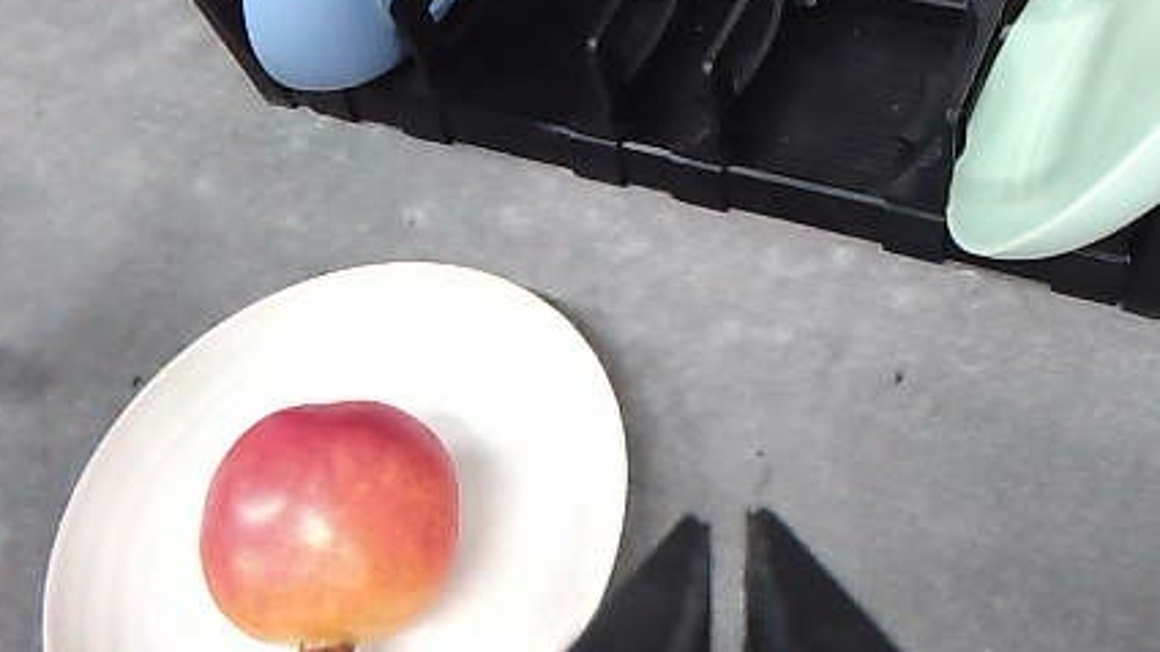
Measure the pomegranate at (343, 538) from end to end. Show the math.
Actual span: about 7.7 cm
Edges: (242, 437), (420, 615)
Span in pixels = sqrt((420 - 242)^2 + (615 - 437)^2) = 252 px
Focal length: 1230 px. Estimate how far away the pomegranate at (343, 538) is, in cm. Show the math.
Depth = focal length * actual span / span in pixels = 1230 * 7.7 / 252 = 37.6 cm
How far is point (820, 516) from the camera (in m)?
0.411
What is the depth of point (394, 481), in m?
0.368
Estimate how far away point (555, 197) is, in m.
0.508
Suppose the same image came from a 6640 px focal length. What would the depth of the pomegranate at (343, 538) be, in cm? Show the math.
Depth = focal length * actual span / span in pixels = 6640 * 7.7 / 252 = 202.9 cm
